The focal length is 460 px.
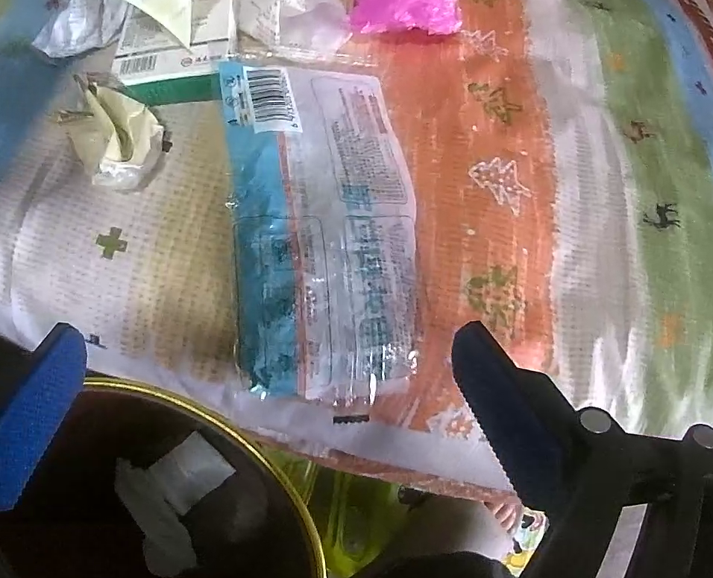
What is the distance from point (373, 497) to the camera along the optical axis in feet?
1.713

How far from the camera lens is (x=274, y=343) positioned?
19.6cm

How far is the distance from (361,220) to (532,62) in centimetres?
21.5

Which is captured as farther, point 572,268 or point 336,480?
point 336,480

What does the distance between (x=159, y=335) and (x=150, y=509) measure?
1.074ft

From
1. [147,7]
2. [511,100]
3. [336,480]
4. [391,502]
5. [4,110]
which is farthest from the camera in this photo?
[336,480]

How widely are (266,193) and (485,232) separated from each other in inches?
4.74

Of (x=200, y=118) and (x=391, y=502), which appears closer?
(x=200, y=118)

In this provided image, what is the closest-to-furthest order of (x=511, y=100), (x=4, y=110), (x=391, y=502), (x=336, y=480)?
1. (x=4, y=110)
2. (x=511, y=100)
3. (x=391, y=502)
4. (x=336, y=480)

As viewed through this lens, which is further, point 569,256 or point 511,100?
point 511,100

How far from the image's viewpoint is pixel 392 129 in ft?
0.816

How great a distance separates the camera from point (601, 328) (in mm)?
246

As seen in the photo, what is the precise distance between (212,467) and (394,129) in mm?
388

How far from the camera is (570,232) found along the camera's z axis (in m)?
0.259

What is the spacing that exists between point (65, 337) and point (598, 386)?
26.0 cm

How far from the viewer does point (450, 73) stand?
0.923 feet

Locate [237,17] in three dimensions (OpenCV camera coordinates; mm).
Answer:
(-65, -155, 223)

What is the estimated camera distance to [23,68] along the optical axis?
0.221 metres

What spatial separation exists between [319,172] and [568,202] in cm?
16.4

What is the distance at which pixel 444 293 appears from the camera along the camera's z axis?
22.8cm

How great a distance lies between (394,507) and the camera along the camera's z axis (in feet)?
1.620

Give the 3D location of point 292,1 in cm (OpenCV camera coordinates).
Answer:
(-3.1, -16.2, 22.1)

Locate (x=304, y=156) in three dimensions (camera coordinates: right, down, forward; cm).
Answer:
(-2.4, -6.2, 20.8)
